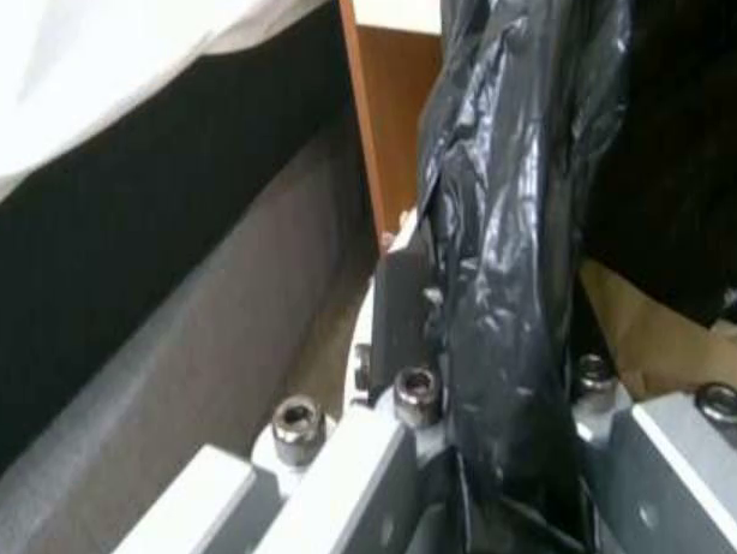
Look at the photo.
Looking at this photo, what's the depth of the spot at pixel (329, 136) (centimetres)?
Approximately 59.2 cm.
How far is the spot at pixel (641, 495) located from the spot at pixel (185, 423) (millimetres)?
They're about 452 mm apart.
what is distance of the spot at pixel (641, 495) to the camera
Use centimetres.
8.1 cm from the camera.
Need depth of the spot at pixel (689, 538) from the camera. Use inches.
About 2.8 in.
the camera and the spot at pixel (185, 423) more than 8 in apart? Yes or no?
yes
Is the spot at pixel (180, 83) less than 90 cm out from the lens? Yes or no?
yes
